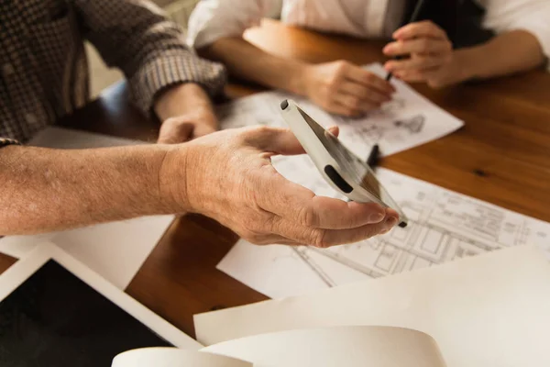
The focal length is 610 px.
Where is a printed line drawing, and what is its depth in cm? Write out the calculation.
Pixel: (391, 250)
Edge pixels: (221, 264), (545, 223)
Apparent span = √((545 - 221)² + (264 - 223)²) = 327 px
Actual span ≈ 29.6 cm
Distance from the camera = focal length × actual span / apparent span = 610 × 29.6 / 327 = 55.2 cm
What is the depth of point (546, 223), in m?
0.559
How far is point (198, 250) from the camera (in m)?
0.554
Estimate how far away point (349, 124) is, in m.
0.688
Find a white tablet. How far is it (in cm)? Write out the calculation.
Pixel: (337, 161)
Edge pixels: (280, 105), (405, 226)
Apparent span = √((405 - 280)² + (226 - 105)²) = 174 px
Actual span ≈ 12.1 cm
Distance from the camera = focal length × actual span / apparent span = 610 × 12.1 / 174 = 42.4 cm
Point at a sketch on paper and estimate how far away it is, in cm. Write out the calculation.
Pixel: (355, 132)
Edge pixels: (217, 110), (461, 125)
Apparent span = √((461 - 217)² + (125 - 110)²) = 244 px
Actual span ≈ 27.8 cm
Distance from the camera = focal length × actual span / apparent span = 610 × 27.8 / 244 = 69.5 cm
